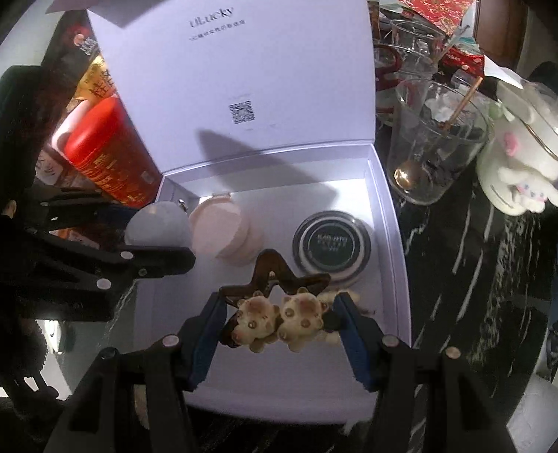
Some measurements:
How far is the open lavender gift box at x=388, y=217 to the grey round compact at x=157, y=226 (cm)?
Answer:
15.9 cm
Judging from the image, how far is the pink round case at x=222, y=232 from the surface at x=356, y=396 (cm)?
Answer:
18.0 cm
Which has the larger depth value, the black round jar at x=331, y=243 or the grey round compact at x=157, y=226?
Answer:
the black round jar
Less than 10 cm between the lens and the red canister at x=104, y=158? Write 1 for yes and 0 for no.
Answer:
0
